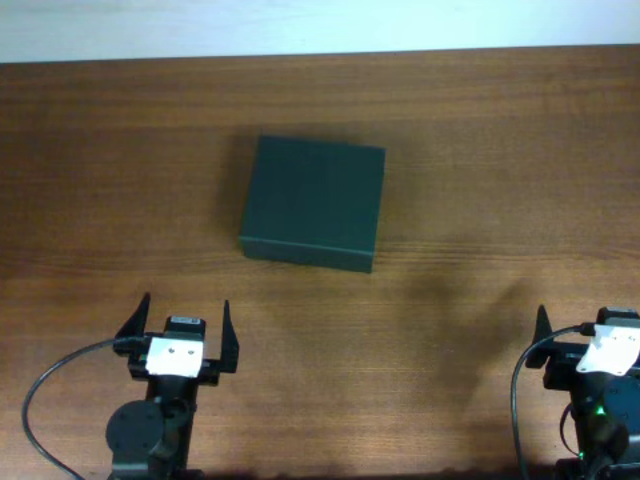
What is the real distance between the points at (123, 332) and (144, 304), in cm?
5.0
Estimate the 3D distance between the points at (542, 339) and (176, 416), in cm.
43.0
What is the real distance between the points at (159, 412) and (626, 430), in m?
0.452
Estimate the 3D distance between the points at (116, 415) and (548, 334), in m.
0.491
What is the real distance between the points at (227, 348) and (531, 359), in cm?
36.7
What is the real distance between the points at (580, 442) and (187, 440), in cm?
43.4
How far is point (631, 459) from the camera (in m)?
0.601
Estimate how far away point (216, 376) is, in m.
0.719
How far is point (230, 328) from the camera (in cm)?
73.7
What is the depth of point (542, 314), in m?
0.773
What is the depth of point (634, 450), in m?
0.585
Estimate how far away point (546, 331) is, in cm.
73.7
